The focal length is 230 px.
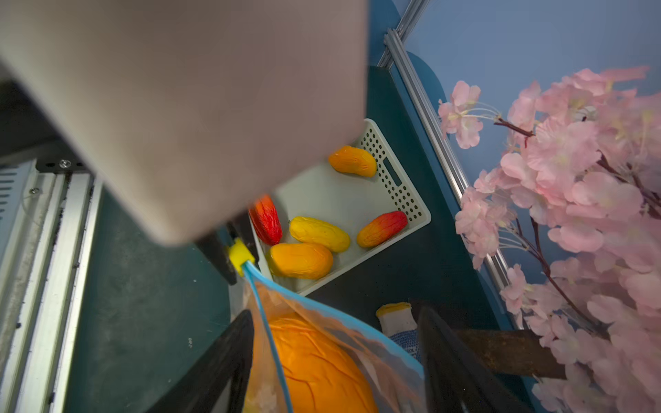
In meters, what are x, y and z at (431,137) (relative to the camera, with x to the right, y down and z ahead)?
(0.277, -0.143, 0.635)

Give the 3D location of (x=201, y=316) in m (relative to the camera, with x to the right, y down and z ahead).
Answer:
(-0.199, 0.176, 0.356)

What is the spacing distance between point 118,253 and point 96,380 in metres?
0.153

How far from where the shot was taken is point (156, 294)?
350 millimetres

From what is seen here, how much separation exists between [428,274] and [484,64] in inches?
18.05

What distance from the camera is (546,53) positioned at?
1.379 feet

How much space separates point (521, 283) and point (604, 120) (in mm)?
171

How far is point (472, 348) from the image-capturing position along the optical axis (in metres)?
0.372

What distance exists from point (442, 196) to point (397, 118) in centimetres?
25.4

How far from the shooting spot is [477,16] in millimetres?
525

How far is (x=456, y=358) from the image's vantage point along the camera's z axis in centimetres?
7.1

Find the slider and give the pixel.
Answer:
[240, 255]

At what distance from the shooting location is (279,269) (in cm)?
38.1

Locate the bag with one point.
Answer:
(357, 343)

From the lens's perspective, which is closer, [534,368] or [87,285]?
[534,368]

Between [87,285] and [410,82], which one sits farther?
[410,82]

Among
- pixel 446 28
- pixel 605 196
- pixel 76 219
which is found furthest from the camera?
pixel 446 28

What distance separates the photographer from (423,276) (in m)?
0.508

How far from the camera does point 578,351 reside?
223mm
